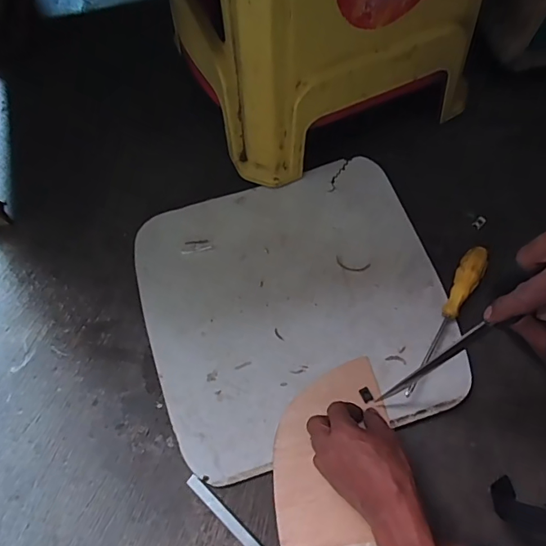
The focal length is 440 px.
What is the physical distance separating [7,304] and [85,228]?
0.148 m

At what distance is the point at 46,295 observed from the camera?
24.19 inches

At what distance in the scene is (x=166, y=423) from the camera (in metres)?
0.554

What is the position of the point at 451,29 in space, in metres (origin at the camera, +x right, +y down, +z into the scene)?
(0.208, -0.285, 0.516)

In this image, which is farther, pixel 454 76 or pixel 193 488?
pixel 454 76

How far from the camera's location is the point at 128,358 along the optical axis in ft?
1.901

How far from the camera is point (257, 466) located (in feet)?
1.725

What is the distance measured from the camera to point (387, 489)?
1.355 ft

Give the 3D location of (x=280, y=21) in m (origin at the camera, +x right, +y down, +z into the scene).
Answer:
(0.007, -0.248, 0.433)

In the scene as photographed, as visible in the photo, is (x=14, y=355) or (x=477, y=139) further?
(x=477, y=139)

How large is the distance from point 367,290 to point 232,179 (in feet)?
0.823

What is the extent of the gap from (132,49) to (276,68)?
41.9cm

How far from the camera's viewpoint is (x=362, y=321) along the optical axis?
1.887ft

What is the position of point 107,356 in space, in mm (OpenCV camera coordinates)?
(-218, 110, 581)

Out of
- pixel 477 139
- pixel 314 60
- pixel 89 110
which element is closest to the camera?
pixel 314 60

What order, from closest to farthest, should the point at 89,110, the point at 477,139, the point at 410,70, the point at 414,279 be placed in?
the point at 410,70
the point at 414,279
the point at 477,139
the point at 89,110

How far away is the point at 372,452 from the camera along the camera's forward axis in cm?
43.3

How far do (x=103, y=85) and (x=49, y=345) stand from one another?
458 mm

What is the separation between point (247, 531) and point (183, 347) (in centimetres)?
22.8

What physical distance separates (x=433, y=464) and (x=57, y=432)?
464 millimetres

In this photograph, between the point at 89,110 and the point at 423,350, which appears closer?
the point at 423,350

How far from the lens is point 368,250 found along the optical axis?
1.959 feet

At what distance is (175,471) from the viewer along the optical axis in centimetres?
53.4
